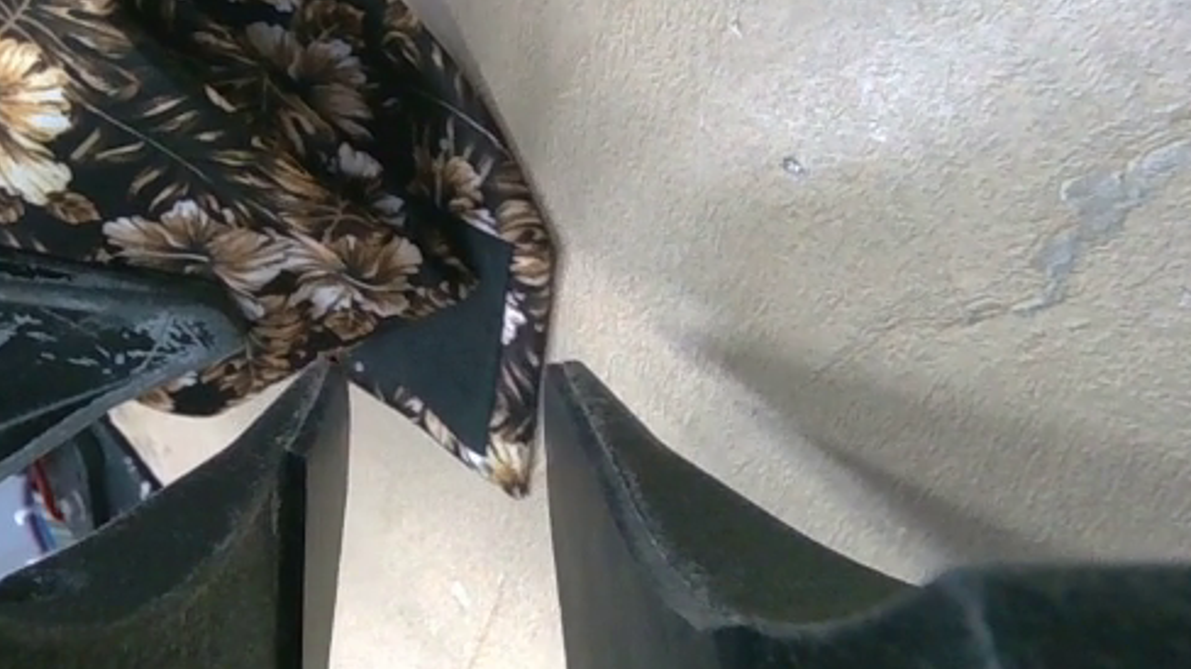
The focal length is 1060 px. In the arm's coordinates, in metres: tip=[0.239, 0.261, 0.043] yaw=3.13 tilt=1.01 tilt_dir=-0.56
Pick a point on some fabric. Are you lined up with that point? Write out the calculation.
Fabric: at (115, 76)
Where the gripper would land, going straight down: (615, 316)
Offset right in the picture ~ -0.033 m
Offset up in the picture ~ 0.042 m
Picture right, in the arm's axes = (cos(yaw), sin(yaw)) = (cos(3.13), sin(3.13)) = (-1.000, 0.012)
Picture up, in the arm's axes = (-sin(yaw), cos(yaw)) = (-0.012, -1.000)
Move = offset right * picture right + offset up * picture up = -0.033 * (-1.000, 0.012) + 0.042 * (-0.012, -1.000) = (0.032, -0.042) m
New position = tip + move = (0.239, 0.261) + (0.032, -0.042) = (0.271, 0.219) m
Length of the move = sqrt(0.032**2 + (-0.042)**2) = 0.053 m
Lined up (within 0.02 m)? 0.053 >= 0.02, so no
